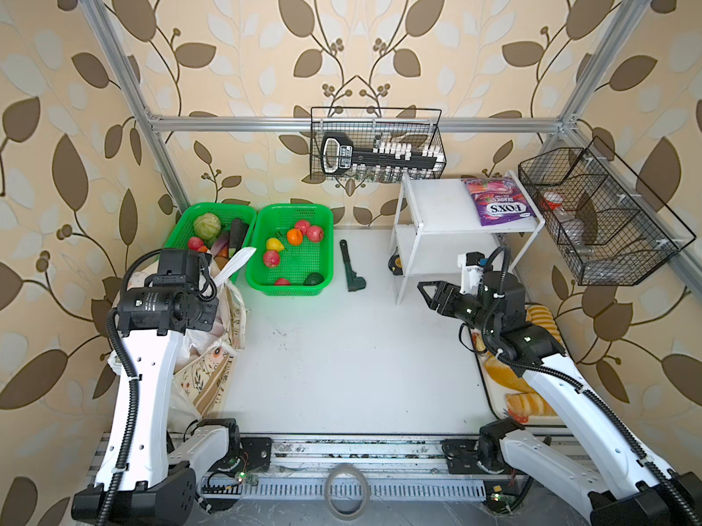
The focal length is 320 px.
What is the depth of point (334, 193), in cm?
114.1
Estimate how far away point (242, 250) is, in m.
0.765
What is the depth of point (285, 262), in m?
1.117
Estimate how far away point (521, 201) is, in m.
0.792
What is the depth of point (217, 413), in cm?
81.1
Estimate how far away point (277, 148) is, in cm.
100.4
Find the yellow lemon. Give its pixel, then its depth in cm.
(273, 244), 111.0 cm
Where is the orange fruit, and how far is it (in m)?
(295, 237), 1.136 m
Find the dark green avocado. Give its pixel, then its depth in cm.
(312, 279), 99.1 cm
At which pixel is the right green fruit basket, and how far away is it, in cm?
(291, 246), 116.3 cm
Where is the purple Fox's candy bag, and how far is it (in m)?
(496, 200), 0.788 m
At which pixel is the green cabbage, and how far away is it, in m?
(207, 225), 1.119 m
